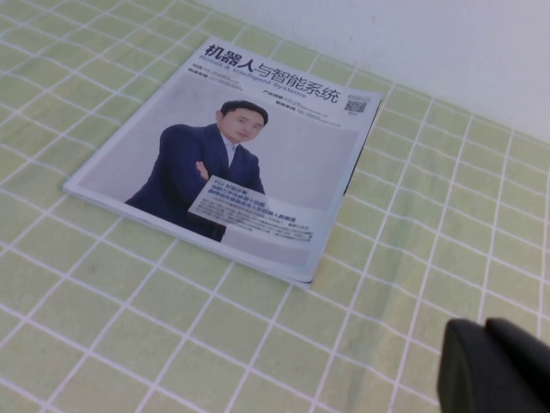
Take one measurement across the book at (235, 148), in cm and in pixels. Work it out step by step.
Physical span ≈ 21.2 cm
Edges: (137, 110), (344, 191)
Span in the image = √((344 - 137)² + (191 - 110)²) = 222 px
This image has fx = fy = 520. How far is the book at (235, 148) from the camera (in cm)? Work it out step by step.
Distance from the camera = focal length · physical span / span in the image = 520 · 21.2 / 222 = 49.7 cm
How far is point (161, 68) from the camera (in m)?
0.550
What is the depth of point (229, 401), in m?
0.340
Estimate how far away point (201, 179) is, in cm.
46.0
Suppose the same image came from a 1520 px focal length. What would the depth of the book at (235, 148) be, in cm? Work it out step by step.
Distance from the camera = focal length · physical span / span in the image = 1520 · 21.2 / 222 = 145.2 cm
